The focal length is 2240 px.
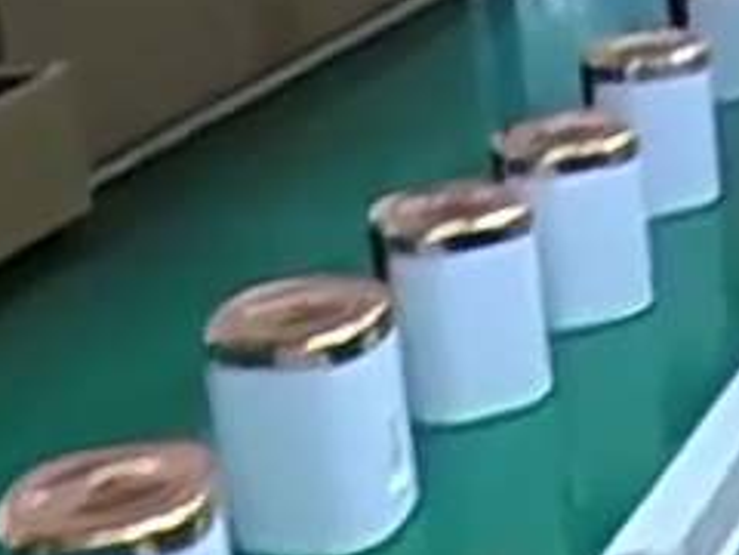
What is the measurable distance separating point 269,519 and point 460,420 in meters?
0.129

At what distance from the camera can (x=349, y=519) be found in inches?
27.44

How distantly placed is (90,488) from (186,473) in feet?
0.080

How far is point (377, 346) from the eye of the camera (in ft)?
2.257

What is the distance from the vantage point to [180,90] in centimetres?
124.5

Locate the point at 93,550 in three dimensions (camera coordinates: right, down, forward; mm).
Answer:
(-66, 66, 567)

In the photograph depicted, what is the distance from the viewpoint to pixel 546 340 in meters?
0.827

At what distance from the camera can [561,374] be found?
844 millimetres

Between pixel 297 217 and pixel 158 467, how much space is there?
0.552 m

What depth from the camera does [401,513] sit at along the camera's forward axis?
70.6 cm

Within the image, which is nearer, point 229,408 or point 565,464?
point 229,408

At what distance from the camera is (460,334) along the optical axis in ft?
2.602

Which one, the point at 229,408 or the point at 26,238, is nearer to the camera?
the point at 229,408

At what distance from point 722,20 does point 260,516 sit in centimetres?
53.6

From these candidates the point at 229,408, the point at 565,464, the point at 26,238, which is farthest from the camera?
the point at 26,238

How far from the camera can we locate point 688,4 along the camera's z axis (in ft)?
3.682

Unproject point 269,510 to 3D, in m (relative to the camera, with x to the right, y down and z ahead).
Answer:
(-0.029, 0.069, 0.683)

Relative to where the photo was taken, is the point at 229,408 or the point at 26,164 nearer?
the point at 229,408

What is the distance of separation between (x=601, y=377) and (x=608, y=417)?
1.9 centimetres

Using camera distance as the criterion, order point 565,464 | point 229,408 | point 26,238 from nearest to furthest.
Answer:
point 229,408 → point 565,464 → point 26,238

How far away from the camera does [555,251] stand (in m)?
0.836

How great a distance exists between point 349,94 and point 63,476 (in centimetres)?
75.6

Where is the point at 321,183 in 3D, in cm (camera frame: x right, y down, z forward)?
(-2.5, -4.9, 118.9)
